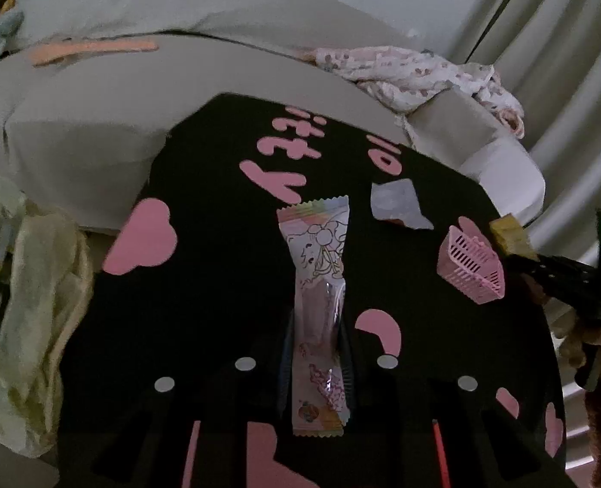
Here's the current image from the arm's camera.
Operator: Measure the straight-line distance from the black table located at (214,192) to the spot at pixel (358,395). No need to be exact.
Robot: 202 millimeters
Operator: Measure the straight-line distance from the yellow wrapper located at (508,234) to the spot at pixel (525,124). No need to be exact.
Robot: 695 millimeters
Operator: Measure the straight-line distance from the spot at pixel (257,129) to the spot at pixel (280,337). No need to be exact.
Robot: 283 millimeters
